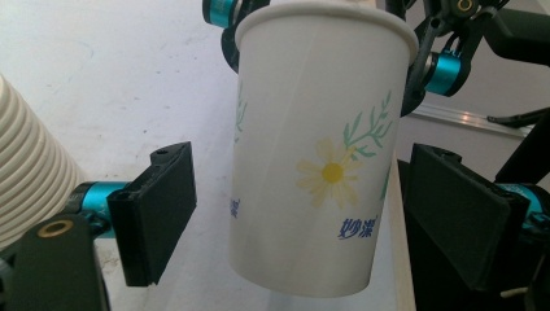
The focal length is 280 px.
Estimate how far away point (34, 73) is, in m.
0.276
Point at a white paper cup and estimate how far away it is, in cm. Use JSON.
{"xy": [327, 49], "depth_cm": 6.5}
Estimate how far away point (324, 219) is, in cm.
7.2
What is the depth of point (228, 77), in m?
0.286
